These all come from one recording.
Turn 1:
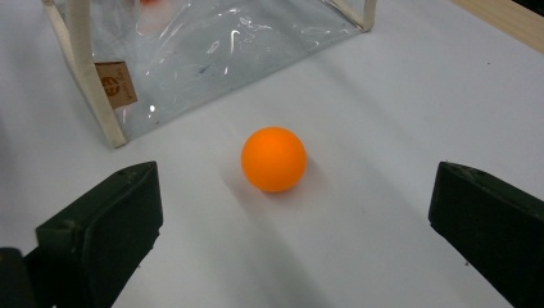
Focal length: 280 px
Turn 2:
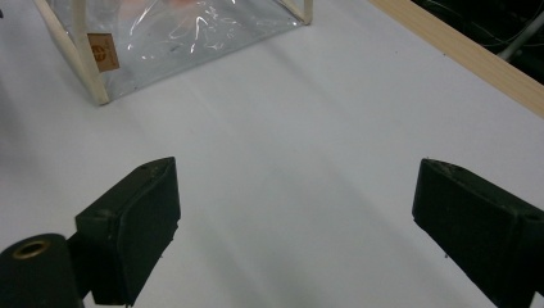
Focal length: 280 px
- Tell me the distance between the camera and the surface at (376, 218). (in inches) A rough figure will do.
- Around 8 in
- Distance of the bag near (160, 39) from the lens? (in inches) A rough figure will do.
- Around 12 in
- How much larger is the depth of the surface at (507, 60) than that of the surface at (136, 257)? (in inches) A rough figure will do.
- Around 49 in
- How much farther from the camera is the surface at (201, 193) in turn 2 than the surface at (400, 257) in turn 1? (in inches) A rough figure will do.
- 2 in
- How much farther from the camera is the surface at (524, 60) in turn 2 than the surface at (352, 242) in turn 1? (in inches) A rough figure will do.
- 45 in
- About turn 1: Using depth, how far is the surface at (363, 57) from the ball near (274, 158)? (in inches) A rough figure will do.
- Around 6 in
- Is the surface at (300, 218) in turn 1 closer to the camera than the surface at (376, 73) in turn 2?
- Yes
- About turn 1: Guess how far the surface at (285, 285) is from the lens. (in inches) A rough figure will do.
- Around 6 in
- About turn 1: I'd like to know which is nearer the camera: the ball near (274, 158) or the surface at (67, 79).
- The ball near (274, 158)
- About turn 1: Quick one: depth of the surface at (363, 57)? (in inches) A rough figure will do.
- Around 10 in
